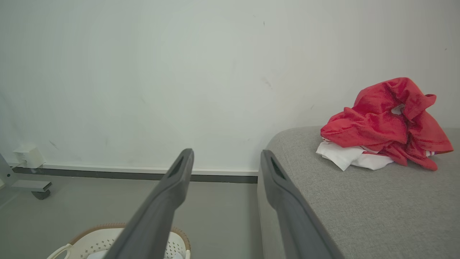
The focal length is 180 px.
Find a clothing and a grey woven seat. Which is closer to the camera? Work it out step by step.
Clothing: at (386, 123), depth ≈ 28.3 cm
Grey woven seat: at (359, 208), depth ≈ 23.8 cm
Compare the depths: 23.8 < 28.3
Closer: grey woven seat
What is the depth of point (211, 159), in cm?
72.8
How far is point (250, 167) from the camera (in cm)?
73.7
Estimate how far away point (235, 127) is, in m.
0.65
